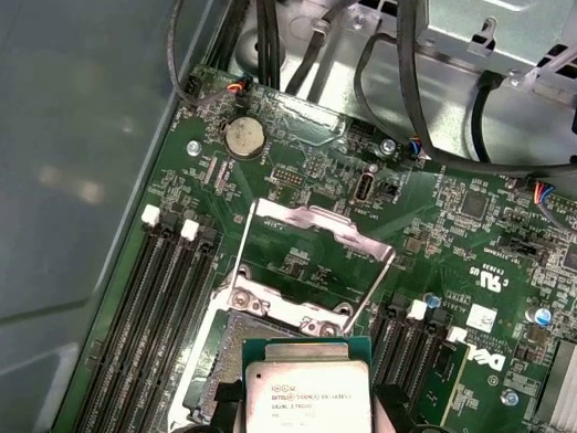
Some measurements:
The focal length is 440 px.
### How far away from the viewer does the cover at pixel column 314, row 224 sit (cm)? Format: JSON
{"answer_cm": 22.3}

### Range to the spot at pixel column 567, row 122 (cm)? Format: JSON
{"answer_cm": 24.3}

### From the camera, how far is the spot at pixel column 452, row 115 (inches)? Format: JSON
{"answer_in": 9.6}

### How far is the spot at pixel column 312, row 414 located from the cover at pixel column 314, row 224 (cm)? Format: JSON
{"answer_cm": 10.1}

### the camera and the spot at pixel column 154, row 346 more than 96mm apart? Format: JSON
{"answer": true}

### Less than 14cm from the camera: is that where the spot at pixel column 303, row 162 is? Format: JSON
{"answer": false}

